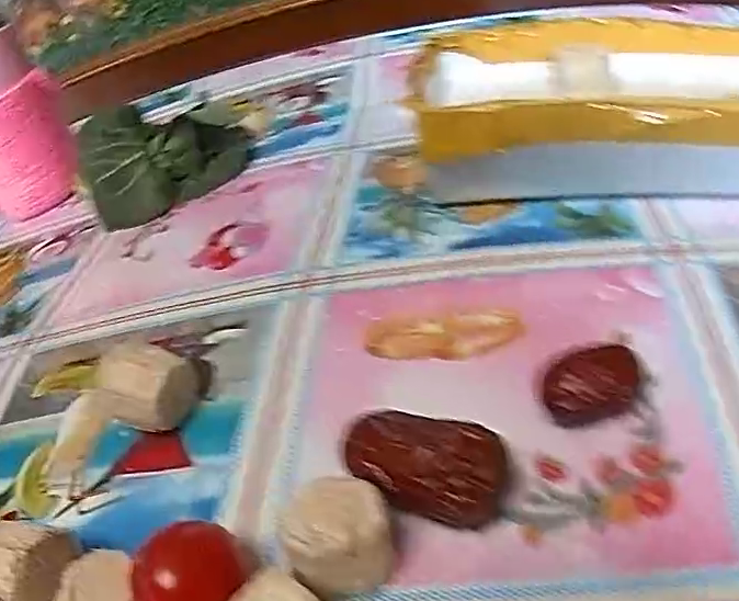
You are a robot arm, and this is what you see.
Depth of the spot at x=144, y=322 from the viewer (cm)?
28.2 cm
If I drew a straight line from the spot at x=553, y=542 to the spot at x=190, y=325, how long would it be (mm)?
173 mm
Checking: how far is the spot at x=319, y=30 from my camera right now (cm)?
119.5 cm
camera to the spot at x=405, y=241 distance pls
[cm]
28.4 cm
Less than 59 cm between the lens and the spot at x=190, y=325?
Yes
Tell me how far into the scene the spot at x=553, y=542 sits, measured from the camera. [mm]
154 mm
